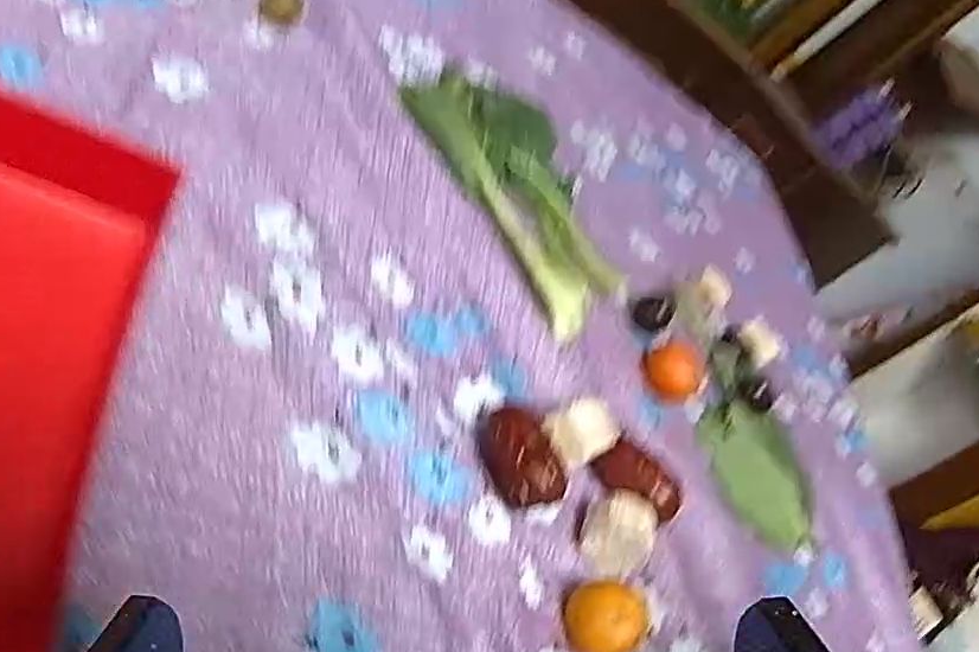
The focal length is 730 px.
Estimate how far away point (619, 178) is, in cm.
51.9
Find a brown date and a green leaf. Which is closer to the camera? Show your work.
Brown date: pixel (518, 452), depth ≈ 27.5 cm
Green leaf: pixel (761, 479), depth ≈ 41.5 cm
Comparison: 27.5 < 41.5
Closer to the camera: brown date
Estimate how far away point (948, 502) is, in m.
1.238
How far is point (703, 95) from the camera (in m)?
1.432
